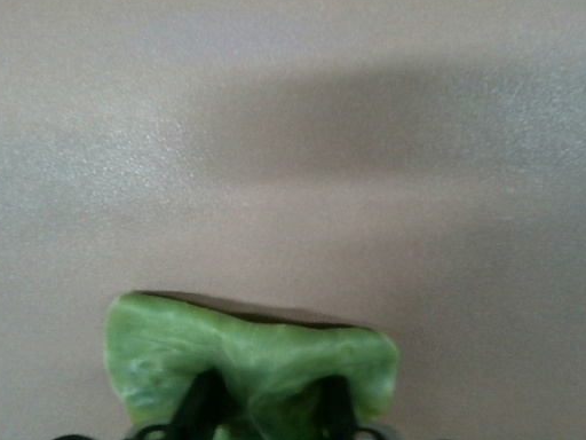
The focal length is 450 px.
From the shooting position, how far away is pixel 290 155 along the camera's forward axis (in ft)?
0.442

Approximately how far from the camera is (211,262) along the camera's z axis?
141mm

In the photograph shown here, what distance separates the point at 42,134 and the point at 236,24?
0.217ft

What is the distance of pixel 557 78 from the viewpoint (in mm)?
130

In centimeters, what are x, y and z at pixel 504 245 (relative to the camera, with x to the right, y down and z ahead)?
(6.6, 0.8, 13.8)

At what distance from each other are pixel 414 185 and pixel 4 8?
0.422ft

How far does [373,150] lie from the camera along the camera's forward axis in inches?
5.27

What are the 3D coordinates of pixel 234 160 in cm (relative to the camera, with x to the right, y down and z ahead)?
(-1.8, -1.8, 13.5)

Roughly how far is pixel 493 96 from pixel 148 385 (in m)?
0.143

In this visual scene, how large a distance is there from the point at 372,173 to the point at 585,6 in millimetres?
75

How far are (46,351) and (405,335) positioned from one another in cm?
12.0

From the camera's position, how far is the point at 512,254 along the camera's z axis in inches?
5.45

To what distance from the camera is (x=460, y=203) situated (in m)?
0.136

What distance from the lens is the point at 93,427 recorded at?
0.151m

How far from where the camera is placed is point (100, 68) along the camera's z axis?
13.1 centimetres

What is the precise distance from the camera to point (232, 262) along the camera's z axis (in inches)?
5.53

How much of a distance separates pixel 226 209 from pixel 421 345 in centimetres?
7.8

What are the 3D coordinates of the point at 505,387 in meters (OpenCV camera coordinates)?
(0.072, 0.057, 0.146)
